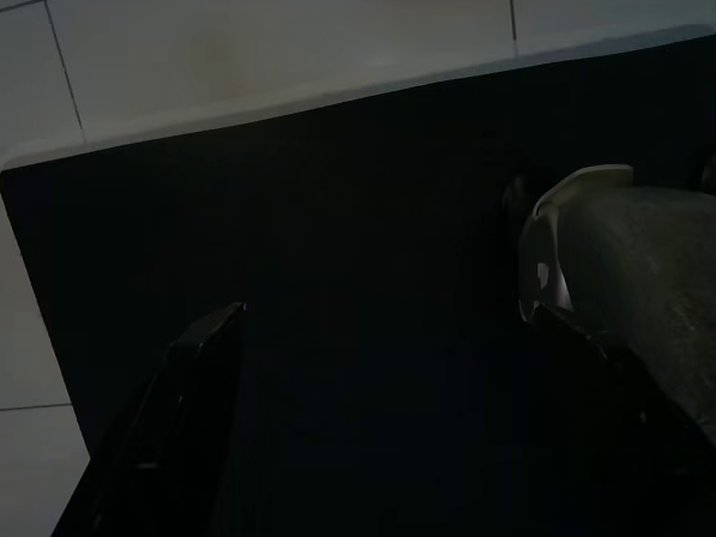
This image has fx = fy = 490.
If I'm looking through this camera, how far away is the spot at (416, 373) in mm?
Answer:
686 mm
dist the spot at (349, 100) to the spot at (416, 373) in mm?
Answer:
377 mm
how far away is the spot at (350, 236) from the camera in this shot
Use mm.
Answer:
652 mm
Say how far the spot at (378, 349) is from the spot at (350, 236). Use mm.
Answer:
165 mm
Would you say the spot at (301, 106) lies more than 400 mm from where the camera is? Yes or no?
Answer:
yes
